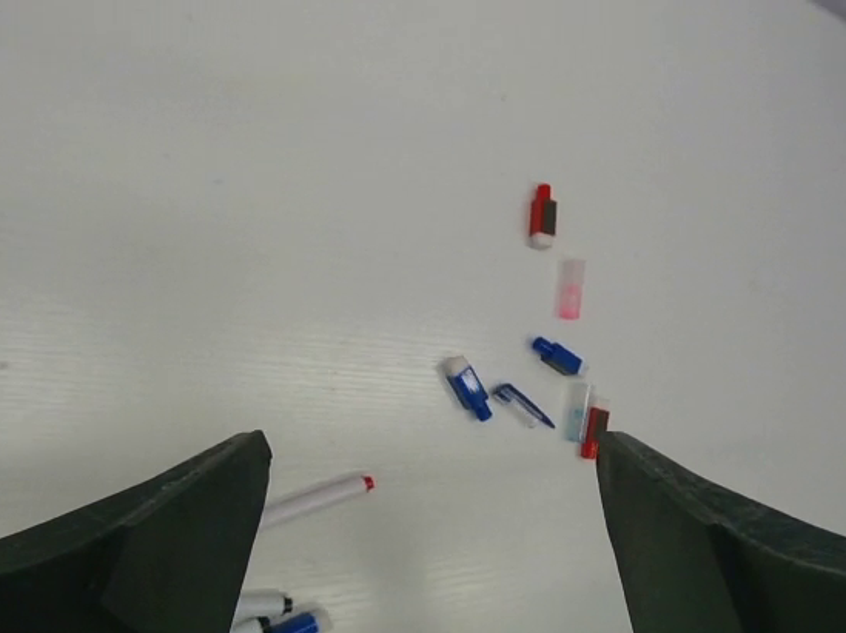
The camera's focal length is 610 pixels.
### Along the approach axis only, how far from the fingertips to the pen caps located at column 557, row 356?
around 6.6 inches

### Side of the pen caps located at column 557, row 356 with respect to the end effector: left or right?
right

